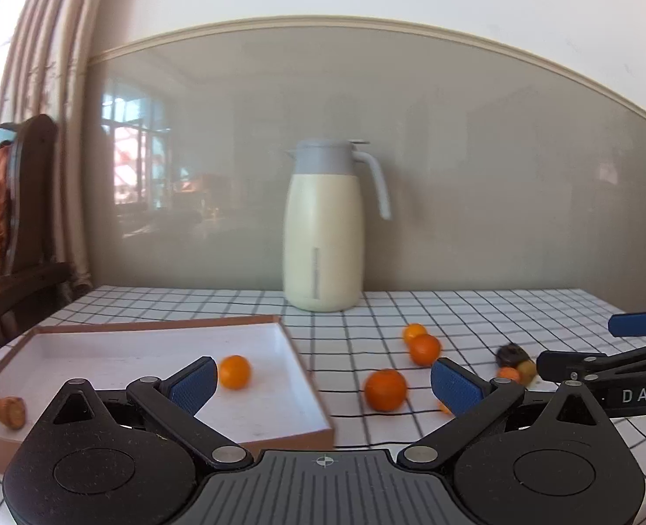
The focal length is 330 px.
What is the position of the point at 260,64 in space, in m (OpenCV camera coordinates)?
(-0.127, -0.403, 0.569)

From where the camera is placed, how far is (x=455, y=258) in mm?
654

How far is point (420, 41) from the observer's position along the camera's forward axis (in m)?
0.56

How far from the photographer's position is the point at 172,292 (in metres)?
0.59

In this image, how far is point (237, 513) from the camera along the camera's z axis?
41 millimetres

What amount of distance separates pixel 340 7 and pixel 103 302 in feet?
2.56

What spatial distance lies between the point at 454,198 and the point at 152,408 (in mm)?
663

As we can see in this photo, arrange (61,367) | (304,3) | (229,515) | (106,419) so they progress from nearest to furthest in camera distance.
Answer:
(229,515) < (106,419) < (61,367) < (304,3)

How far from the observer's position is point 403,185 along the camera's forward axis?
2.048 ft

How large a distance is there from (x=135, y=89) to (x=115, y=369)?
600 mm

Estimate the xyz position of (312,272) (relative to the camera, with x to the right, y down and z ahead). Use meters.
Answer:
(-0.015, 0.016, 0.503)

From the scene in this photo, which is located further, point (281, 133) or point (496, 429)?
point (281, 133)

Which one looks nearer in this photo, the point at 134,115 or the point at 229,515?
the point at 229,515

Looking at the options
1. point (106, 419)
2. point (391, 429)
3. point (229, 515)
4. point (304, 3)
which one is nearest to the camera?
point (229, 515)

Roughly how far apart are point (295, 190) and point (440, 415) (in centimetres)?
38.2

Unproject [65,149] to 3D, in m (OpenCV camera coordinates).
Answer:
(-0.579, -0.266, 0.535)

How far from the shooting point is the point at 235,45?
1.830 feet

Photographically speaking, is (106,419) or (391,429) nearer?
(106,419)

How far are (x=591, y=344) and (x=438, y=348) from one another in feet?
0.96

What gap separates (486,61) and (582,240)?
50.2cm

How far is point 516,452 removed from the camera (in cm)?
5.2

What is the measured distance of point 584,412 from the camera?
6.3cm

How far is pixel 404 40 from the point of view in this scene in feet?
1.83
